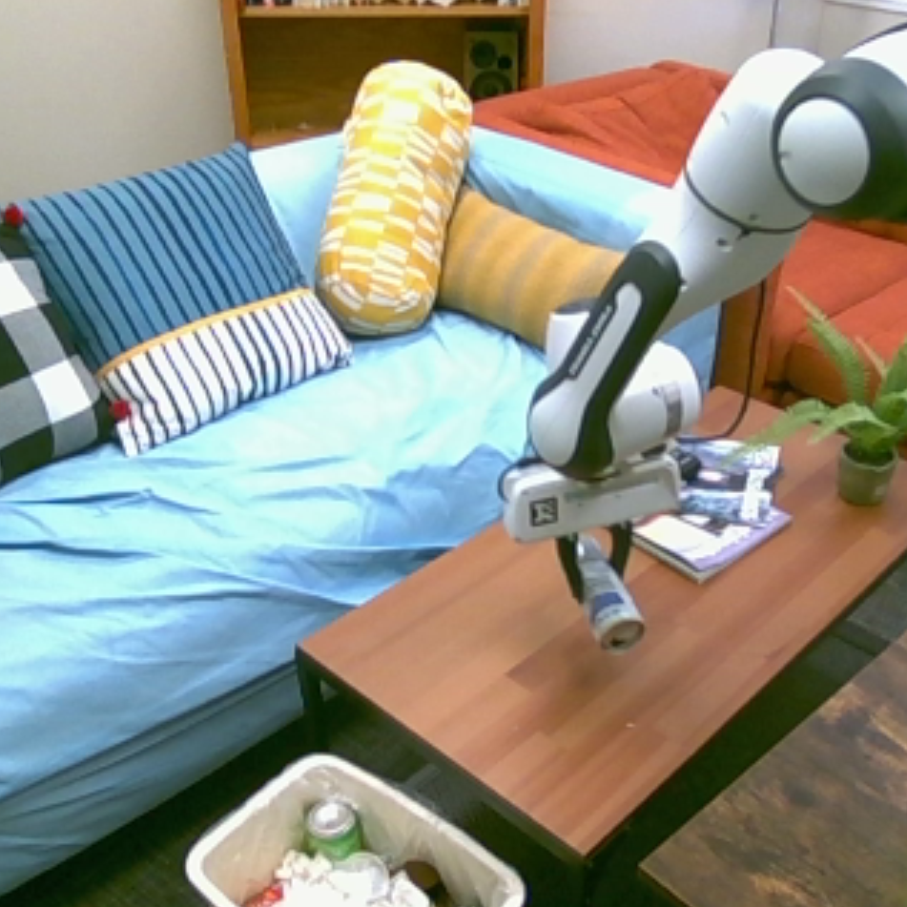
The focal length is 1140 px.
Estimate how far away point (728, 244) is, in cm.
88.6
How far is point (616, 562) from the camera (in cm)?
126.7
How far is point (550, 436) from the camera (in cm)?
102.3
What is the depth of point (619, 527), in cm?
124.7
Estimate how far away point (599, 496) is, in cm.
121.1
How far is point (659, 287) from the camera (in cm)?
90.5
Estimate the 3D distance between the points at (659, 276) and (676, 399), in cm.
17.9
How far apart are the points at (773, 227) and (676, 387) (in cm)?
21.7
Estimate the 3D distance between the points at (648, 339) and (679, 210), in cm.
10.4
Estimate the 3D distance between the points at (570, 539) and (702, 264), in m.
0.414
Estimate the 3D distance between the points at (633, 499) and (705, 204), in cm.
41.2
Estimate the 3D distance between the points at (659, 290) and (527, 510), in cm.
34.9
